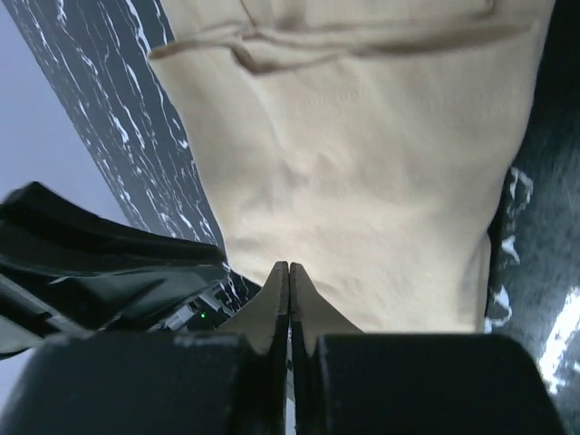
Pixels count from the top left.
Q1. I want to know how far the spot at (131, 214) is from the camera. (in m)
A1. Approx. 0.683 m

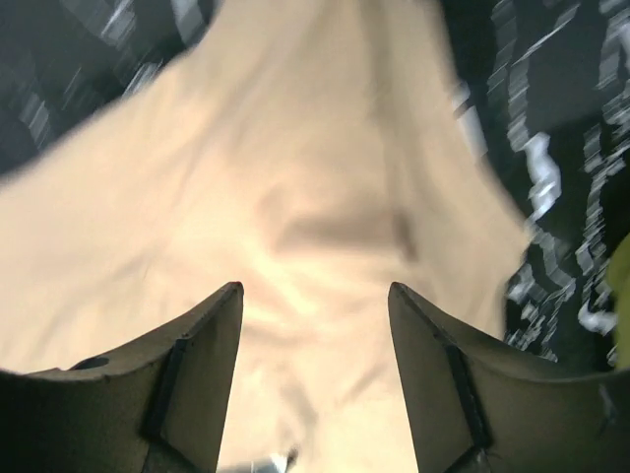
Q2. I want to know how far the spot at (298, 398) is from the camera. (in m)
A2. Approx. 0.341 m

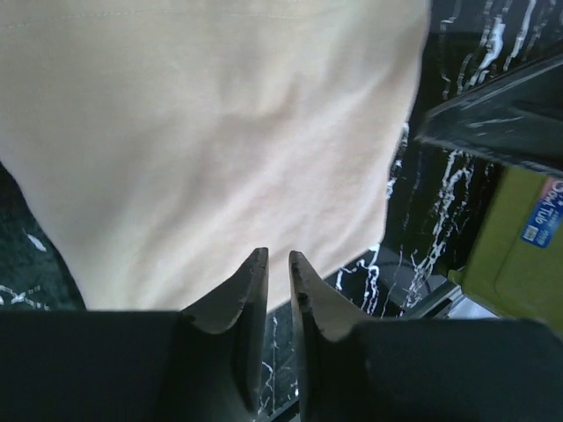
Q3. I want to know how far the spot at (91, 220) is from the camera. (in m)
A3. Approx. 0.149 m

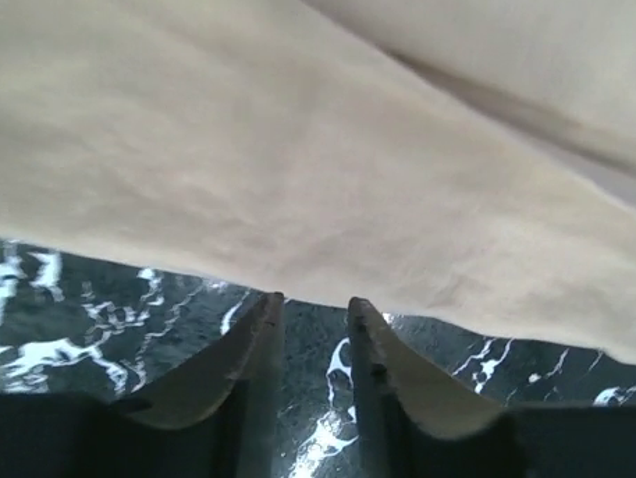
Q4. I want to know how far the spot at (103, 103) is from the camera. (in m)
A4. Approx. 0.183 m

